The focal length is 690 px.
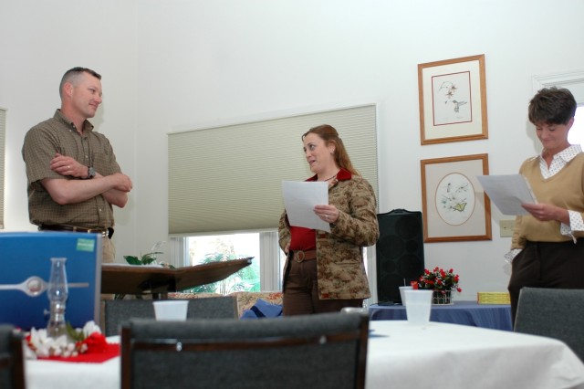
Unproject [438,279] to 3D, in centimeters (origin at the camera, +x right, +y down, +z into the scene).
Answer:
(82, 48, 387)

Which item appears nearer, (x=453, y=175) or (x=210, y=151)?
(x=453, y=175)

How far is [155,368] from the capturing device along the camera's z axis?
98 centimetres

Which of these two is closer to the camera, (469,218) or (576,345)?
(576,345)

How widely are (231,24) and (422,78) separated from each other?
178 cm

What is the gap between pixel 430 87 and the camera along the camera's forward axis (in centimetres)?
500

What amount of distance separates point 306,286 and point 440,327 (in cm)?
135

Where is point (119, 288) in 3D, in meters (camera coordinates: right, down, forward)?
(-0.59, 0.32, 2.37)

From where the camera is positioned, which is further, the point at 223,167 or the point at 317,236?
the point at 223,167

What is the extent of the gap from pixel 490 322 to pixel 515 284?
0.88m

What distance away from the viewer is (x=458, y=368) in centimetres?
133

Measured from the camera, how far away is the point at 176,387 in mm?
985

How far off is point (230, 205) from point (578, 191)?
133 inches

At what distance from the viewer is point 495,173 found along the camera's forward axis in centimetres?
473

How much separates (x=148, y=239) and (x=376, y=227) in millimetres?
3377

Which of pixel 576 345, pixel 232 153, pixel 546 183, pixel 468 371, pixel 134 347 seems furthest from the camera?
pixel 232 153

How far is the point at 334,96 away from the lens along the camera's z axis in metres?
5.39

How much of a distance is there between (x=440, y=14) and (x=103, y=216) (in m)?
3.06

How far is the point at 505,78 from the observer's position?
15.6 ft

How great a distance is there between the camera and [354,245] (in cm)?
317

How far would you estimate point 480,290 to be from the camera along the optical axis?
467cm

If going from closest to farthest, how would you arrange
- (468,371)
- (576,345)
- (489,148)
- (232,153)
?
1. (468,371)
2. (576,345)
3. (489,148)
4. (232,153)

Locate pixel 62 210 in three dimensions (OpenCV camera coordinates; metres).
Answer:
(-1.01, 0.07, 3.05)
